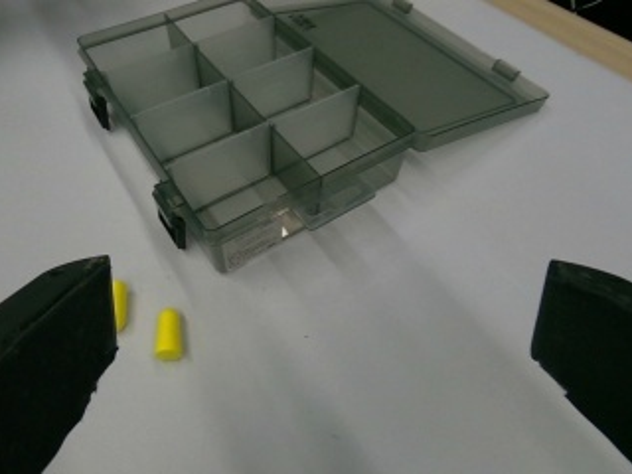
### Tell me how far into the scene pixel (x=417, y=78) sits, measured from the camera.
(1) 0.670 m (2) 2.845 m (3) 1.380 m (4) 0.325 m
(4)

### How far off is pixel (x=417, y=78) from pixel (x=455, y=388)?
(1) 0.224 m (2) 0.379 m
(1)

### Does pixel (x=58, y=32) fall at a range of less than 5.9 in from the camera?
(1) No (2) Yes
(1)

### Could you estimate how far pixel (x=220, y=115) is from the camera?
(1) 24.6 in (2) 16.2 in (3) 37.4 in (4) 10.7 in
(4)

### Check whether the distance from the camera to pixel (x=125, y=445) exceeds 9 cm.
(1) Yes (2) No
(1)

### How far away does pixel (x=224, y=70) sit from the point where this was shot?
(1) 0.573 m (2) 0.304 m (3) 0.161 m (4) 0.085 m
(2)

